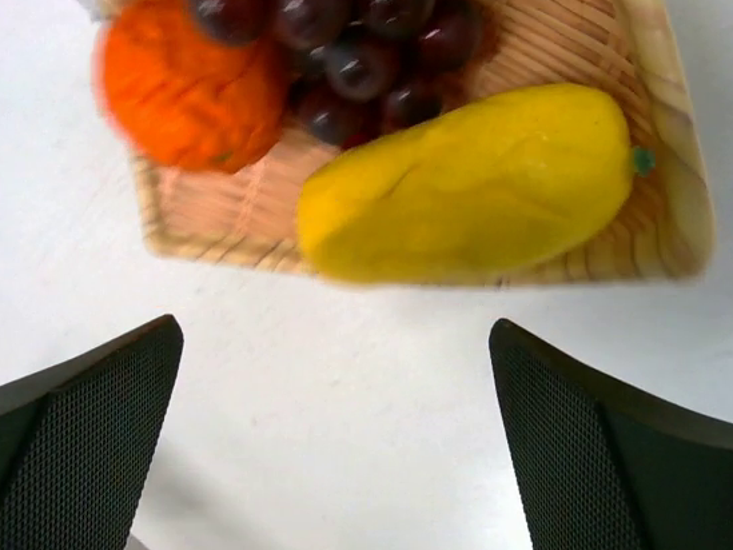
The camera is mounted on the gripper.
<question>Give me the range from the camera to the orange ball at [182, 91].</question>
<answer>6.4 in</answer>
<question>Could you tell me how far apart the yellow banana at [470, 183] and the orange ball at [182, 91] really are?</question>
<answer>3.7 in</answer>
<question>Is the yellow banana at [470, 183] or the spot at pixel [724, 167] the nearer one?</question>
<answer>the yellow banana at [470, 183]</answer>
<question>Which one is deeper in the image, the spot at pixel [240, 333] or the spot at pixel [526, 184]?</question>
<answer>the spot at pixel [240, 333]</answer>
